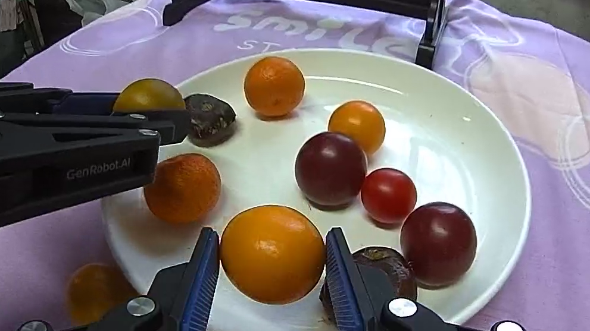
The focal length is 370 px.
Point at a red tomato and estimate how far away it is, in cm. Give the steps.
Position in the image: (388, 195)
Edges: (371, 216), (405, 173)
Size in pixels = sqrt((405 - 371)^2 + (216 - 173)^2) = 55 px
True size ≈ 2.9 cm
Depth = focal length * true size / size in pixels = 370 * 2.9 / 55 = 19.5 cm
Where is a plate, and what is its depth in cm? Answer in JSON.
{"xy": [448, 141], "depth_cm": 23.8}
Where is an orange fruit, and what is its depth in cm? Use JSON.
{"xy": [272, 249], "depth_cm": 10.8}
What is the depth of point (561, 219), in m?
0.185
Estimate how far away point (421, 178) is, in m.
0.218
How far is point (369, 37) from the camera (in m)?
0.378
